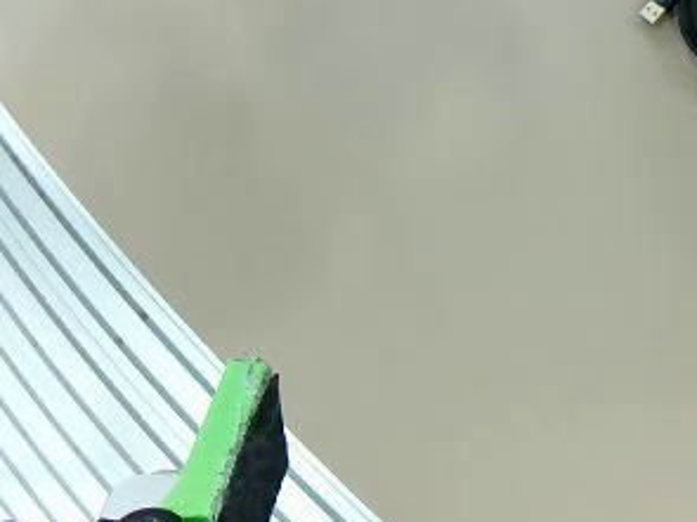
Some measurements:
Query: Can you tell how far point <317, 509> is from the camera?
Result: approx. 62.5 centimetres
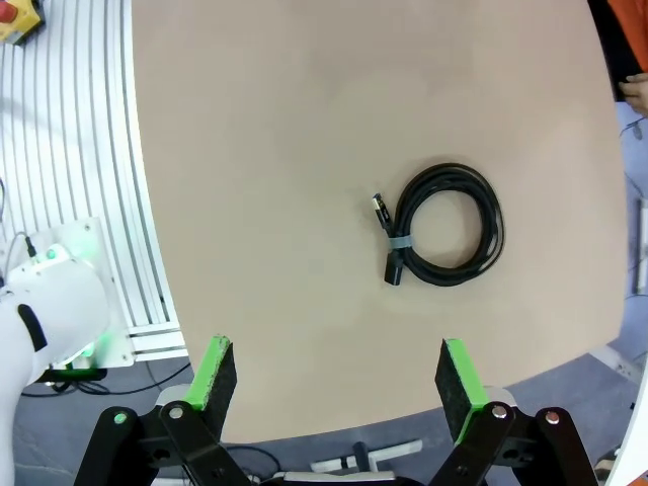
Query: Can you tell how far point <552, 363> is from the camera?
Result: approx. 42.1 centimetres
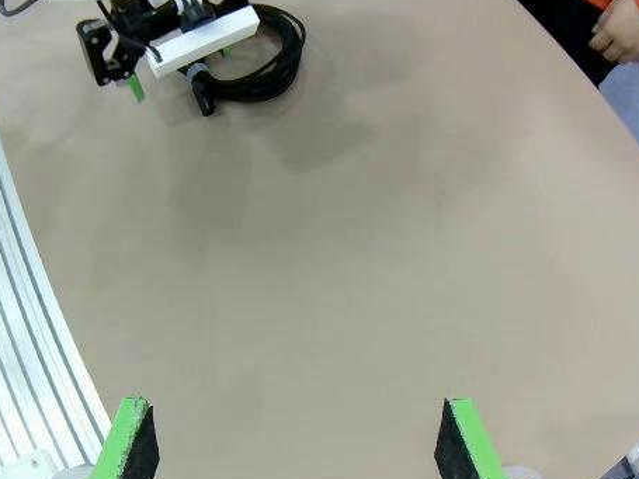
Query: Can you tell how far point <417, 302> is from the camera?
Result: approx. 42.9 centimetres
